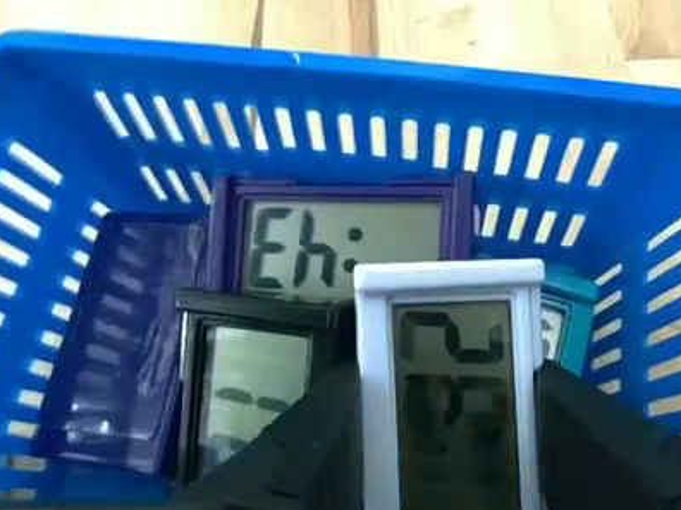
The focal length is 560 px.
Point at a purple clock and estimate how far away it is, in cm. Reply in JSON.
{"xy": [298, 230], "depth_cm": 11.2}
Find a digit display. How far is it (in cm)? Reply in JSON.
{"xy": [451, 337], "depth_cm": 9.9}
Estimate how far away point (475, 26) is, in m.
0.205
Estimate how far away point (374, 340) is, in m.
0.098
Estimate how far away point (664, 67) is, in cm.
19.3
